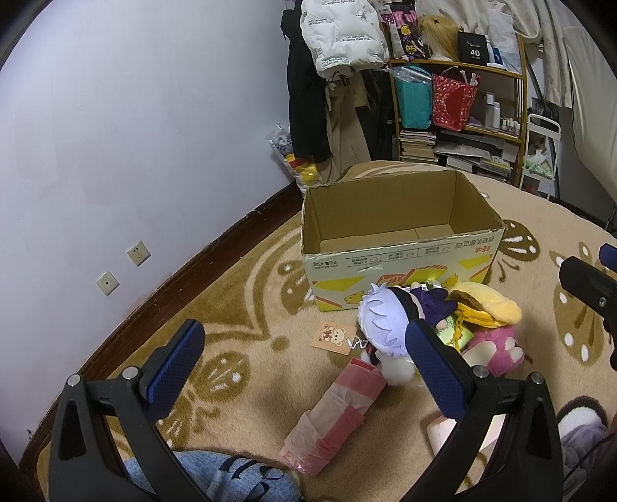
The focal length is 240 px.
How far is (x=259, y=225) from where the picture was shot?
4.386 ft

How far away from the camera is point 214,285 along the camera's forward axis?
413 millimetres

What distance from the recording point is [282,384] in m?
0.244

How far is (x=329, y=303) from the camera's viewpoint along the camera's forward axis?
0.991 feet

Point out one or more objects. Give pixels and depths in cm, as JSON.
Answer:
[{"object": "purple-haired doll", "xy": [390, 321], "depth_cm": 20.2}, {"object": "yellow plush", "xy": [486, 305], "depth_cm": 19.3}, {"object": "pink plush", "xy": [498, 351], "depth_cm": 17.3}, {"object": "shelf", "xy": [493, 134], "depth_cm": 74.7}, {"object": "pink plastic roll", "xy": [336, 413], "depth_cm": 19.2}, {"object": "wall", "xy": [135, 135], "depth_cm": 69.1}]

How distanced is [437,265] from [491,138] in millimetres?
1101

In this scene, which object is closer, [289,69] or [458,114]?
[458,114]

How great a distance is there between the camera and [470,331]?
0.216 metres

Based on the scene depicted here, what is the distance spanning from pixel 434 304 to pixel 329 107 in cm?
107.0

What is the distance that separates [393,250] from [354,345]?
0.123 meters

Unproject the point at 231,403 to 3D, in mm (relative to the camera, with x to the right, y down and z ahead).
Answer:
(-87, 178, 231)

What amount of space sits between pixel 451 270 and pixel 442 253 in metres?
0.041

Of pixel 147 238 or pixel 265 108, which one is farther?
pixel 265 108

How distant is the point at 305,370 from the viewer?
25.3cm

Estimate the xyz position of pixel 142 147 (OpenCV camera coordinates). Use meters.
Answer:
(-0.663, -0.429, 0.734)

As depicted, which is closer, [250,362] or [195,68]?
[250,362]

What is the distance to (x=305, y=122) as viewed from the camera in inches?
40.10

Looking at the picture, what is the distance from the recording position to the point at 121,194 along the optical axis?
73.6 centimetres
